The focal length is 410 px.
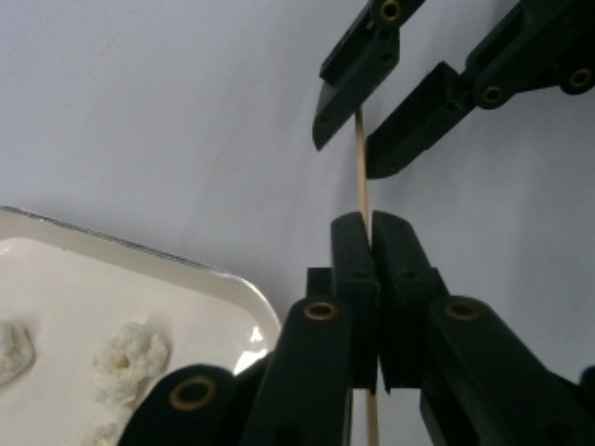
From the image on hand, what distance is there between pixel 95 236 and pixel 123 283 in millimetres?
22

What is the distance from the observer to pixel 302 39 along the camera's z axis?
7.71 inches

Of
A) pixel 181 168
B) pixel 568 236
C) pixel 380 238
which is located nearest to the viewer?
pixel 380 238

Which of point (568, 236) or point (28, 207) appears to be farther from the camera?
point (28, 207)

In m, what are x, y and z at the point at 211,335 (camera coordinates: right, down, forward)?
(-0.032, 0.042, 0.153)

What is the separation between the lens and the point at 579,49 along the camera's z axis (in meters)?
0.102

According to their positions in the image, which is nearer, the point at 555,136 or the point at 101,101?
the point at 555,136

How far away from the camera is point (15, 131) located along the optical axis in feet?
0.649

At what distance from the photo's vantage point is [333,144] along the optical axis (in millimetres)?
175

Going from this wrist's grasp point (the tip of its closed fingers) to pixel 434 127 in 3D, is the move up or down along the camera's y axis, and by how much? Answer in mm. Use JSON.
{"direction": "up", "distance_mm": 37}

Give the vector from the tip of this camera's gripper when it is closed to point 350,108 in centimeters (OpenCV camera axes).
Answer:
(-0.1, -4.3, 1.1)

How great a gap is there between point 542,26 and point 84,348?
7.15 inches

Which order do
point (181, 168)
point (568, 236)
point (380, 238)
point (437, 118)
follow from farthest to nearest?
point (181, 168), point (568, 236), point (437, 118), point (380, 238)

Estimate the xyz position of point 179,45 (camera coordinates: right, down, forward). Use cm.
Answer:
(-5.8, -8.8, 20.4)

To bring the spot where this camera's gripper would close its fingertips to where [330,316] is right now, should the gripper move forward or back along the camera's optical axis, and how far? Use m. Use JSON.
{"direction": "back", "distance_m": 0.044}

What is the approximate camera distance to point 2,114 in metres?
0.202

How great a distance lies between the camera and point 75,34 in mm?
214

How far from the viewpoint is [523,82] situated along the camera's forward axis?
4.29 inches

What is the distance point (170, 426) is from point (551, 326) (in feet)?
0.461

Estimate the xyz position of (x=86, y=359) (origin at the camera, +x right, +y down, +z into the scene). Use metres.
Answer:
(-0.078, 0.051, 0.156)

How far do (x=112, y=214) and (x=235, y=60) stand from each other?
0.300 ft

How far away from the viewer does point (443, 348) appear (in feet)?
0.205

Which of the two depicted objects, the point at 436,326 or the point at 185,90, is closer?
the point at 436,326

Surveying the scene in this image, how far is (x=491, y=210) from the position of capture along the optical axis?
0.157 m

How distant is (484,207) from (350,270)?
103mm

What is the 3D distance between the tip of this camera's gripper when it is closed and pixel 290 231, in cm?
5.6

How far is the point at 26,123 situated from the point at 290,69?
127mm
